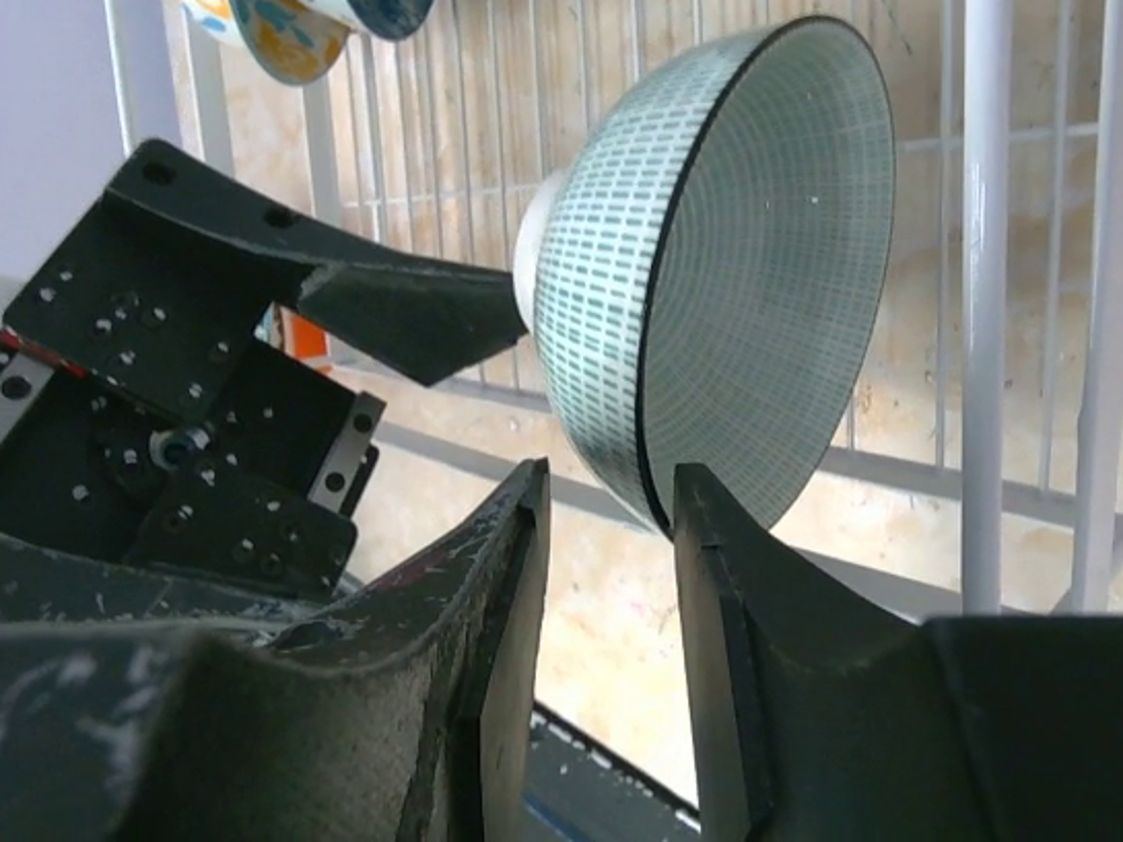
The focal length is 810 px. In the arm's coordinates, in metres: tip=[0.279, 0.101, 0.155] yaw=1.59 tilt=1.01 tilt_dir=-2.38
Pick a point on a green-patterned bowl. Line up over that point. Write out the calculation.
Green-patterned bowl: at (713, 246)
Going straight down, the gripper lands at: (823, 401)
Offset right in the image ≈ -0.021 m
Offset up in the image ≈ 0.036 m
Image right, in the arm's axes = (cos(yaw), sin(yaw)) = (cos(1.59), sin(1.59)) = (-0.019, 1.000)
Image up, in the arm's axes = (-sin(yaw), cos(yaw)) = (-1.000, -0.019)
Move = offset right × image right + offset up × image up = -0.021 × (-0.019, 1.000) + 0.036 × (-1.000, -0.019) = (-0.036, -0.022) m
Goal = tip + move = (0.279, 0.101) + (-0.036, -0.022) = (0.243, 0.079) m
Distance to move = √((-0.036)² + (-0.022)²) = 0.042 m
Already lined up (within 0.02 m)? 0.042 ≥ 0.02, so no
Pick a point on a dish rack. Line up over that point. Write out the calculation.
Dish rack: at (971, 143)
Going straight down, the gripper lands at: (823, 401)
Offset right in the image ≈ 0.061 m
Offset up in the image ≈ 0.055 m
Image right, in the arm's axes = (cos(yaw), sin(yaw)) = (cos(1.59), sin(1.59)) = (-0.019, 1.000)
Image up, in the arm's axes = (-sin(yaw), cos(yaw)) = (-1.000, -0.019)
Move = offset right × image right + offset up × image up = 0.061 × (-0.019, 1.000) + 0.055 × (-1.000, -0.019) = (-0.056, 0.060) m
Goal = tip + move = (0.279, 0.101) + (-0.056, 0.060) = (0.223, 0.161) m
Distance to move = √((-0.056)² + 0.060²) = 0.082 m
Already lined up (within 0.02 m)? 0.082 ≥ 0.02, so no
